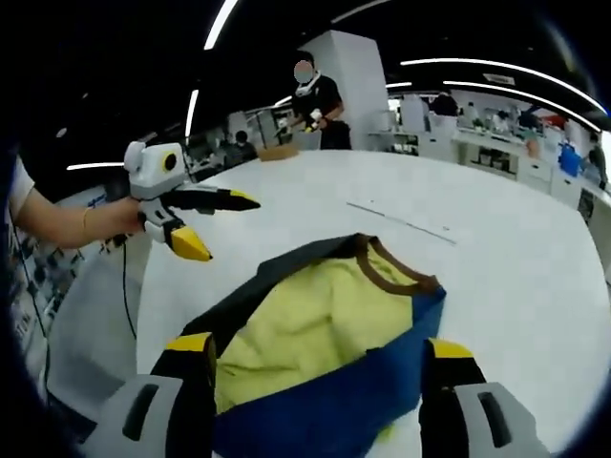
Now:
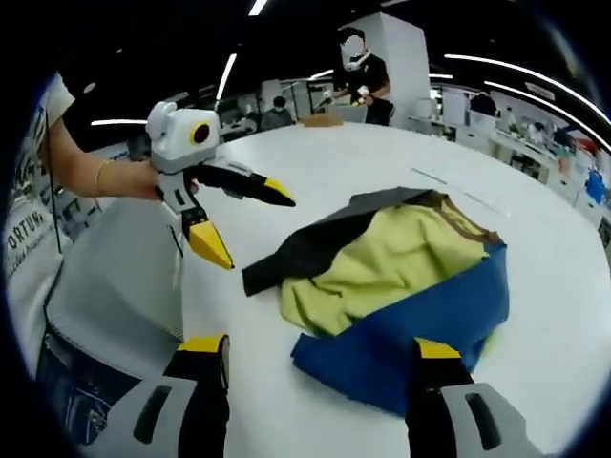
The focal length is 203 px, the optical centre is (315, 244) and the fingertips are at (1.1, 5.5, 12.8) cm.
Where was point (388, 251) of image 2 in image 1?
[279, 333]
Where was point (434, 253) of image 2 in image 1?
[335, 331]
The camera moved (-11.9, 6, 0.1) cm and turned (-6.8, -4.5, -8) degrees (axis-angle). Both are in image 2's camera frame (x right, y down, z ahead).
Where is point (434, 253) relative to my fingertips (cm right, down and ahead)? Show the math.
In image 1: (335, 331)
Lens distortion: too large to triangulate
Estimated depth ≈ 22.9 cm
Right of the camera ≈ 15.4 cm
Down from the camera ≈ 1.2 cm
From the fingertips = (right, down, depth) − fingertips = (15.4, 1.2, 22.9) − (1.1, 5.5, 12.8) = (14.3, -4.3, 10.1) cm
If I closed now, would that point be between the fingertips? no
